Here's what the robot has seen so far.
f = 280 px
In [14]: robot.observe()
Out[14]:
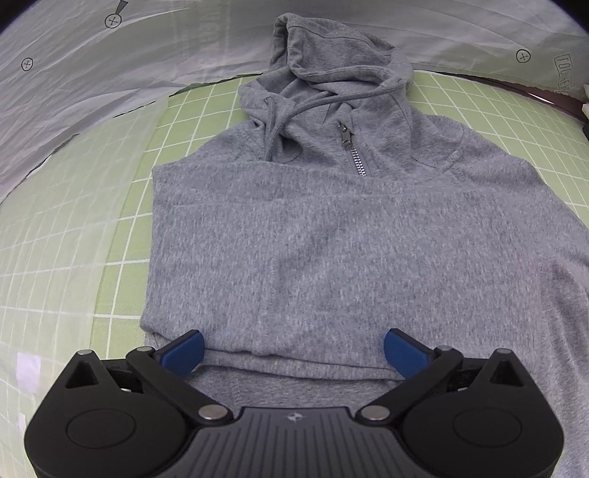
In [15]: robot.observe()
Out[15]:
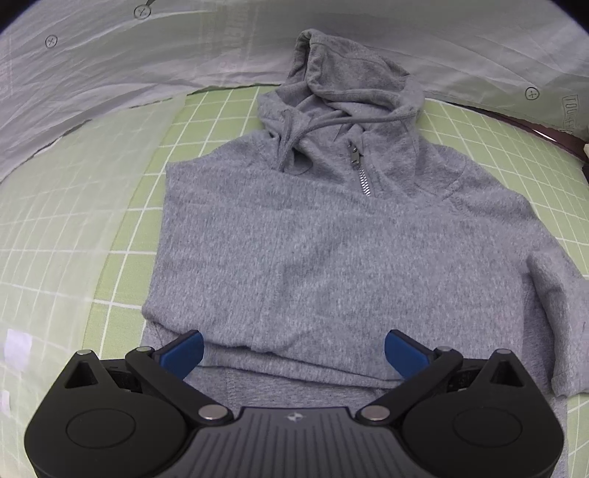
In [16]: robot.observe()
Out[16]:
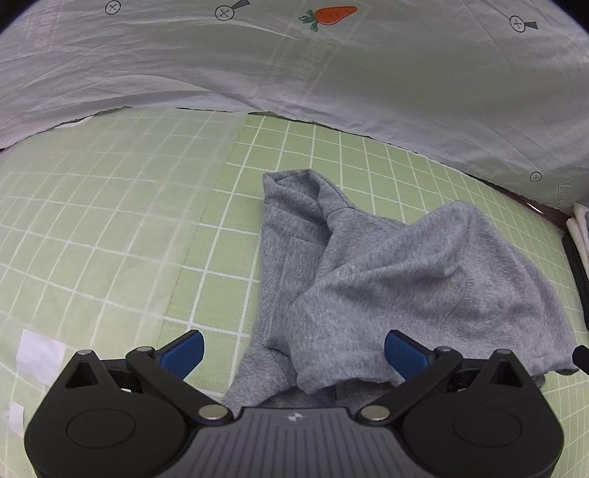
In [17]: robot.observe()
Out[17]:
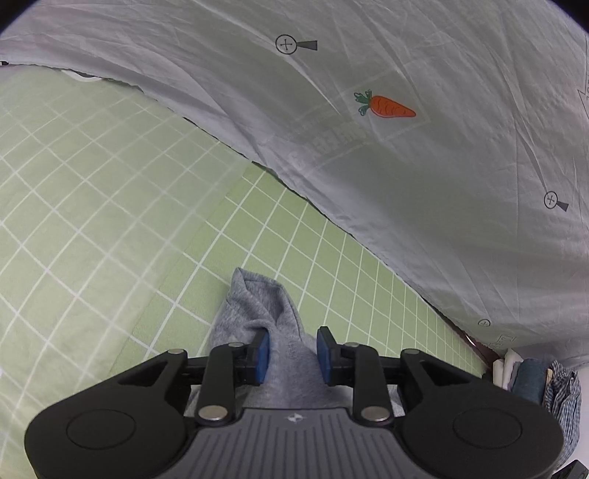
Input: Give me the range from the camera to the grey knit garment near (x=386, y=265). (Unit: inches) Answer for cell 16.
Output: From the lens, the grey knit garment near (x=386, y=265) is about 6.4 in away.
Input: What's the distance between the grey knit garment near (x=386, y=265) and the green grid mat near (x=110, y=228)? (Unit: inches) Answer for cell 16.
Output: The estimated distance from the green grid mat near (x=110, y=228) to the grey knit garment near (x=386, y=265) is 9.5 in.
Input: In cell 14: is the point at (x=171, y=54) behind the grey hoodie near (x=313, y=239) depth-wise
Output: yes
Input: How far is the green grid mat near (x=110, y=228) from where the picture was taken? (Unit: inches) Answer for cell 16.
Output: The distance from the camera to the green grid mat near (x=110, y=228) comes out to 8.5 in.
